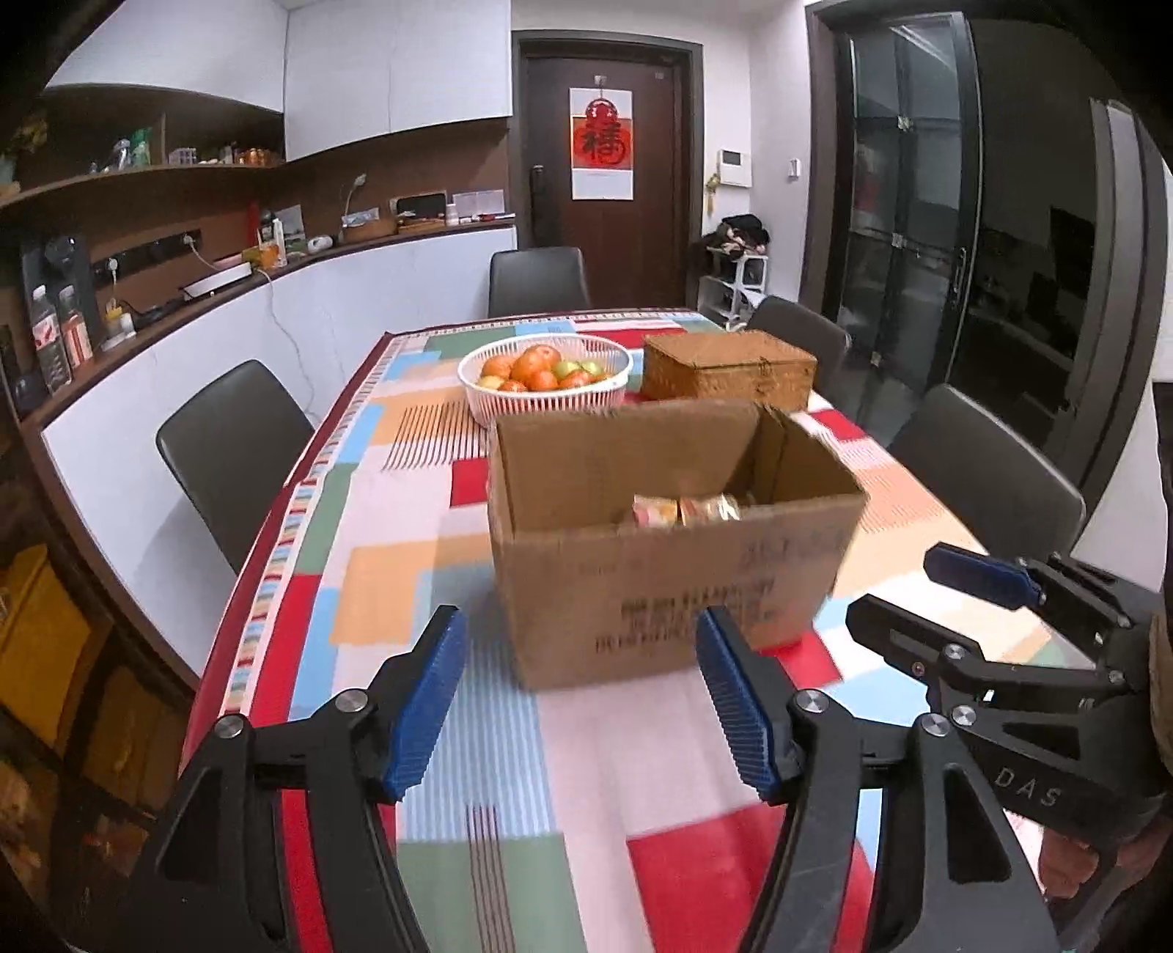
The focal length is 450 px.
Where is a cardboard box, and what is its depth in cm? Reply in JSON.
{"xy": [605, 597], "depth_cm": 24.7}
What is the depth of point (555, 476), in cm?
36.3
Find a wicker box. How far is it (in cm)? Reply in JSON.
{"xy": [751, 365], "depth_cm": 58.4}
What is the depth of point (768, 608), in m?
0.28
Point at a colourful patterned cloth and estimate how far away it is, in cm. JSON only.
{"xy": [548, 832], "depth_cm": 22.3}
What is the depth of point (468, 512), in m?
0.47
